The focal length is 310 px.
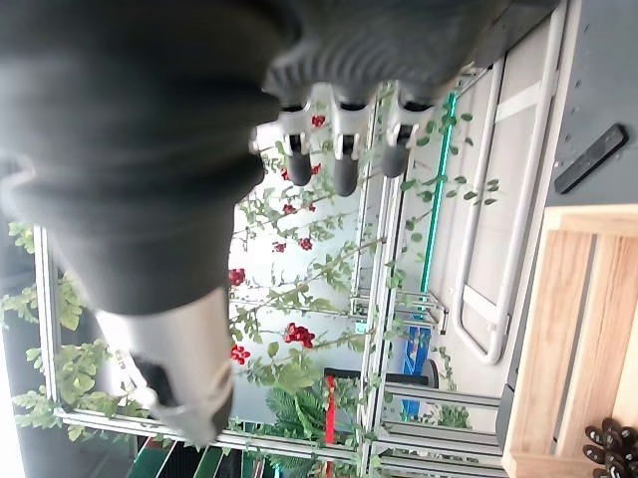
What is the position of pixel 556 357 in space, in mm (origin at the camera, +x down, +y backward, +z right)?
(128, -390, 313)

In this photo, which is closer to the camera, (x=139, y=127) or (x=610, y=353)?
(x=139, y=127)

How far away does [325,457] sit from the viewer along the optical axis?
3.678 ft

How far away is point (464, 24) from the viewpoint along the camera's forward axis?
0.247 feet

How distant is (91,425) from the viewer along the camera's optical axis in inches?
42.75

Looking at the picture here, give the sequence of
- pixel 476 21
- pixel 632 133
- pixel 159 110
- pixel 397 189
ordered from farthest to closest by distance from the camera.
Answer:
pixel 397 189
pixel 632 133
pixel 476 21
pixel 159 110

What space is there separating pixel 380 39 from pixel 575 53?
0.650 m

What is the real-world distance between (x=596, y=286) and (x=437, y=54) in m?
0.447

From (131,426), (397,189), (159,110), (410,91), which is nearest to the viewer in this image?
(159,110)

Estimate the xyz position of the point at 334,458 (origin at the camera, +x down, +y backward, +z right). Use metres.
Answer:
(0.723, -1.116, 0.108)

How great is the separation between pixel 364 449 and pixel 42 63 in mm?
1187

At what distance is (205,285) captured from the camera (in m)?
0.070

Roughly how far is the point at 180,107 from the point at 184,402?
0.066 metres

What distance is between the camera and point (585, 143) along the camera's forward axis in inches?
18.21

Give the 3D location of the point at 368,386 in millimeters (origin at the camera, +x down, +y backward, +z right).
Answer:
(408, -969, 198)

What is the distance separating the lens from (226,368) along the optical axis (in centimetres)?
8.2

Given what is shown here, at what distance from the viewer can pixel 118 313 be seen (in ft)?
0.217

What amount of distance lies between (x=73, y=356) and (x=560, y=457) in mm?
1323

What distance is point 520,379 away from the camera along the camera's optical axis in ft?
1.325

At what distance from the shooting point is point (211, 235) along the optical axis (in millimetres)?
66

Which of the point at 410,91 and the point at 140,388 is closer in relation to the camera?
the point at 140,388

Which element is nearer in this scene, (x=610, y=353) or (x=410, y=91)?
(x=410, y=91)

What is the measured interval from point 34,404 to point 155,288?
150.8cm
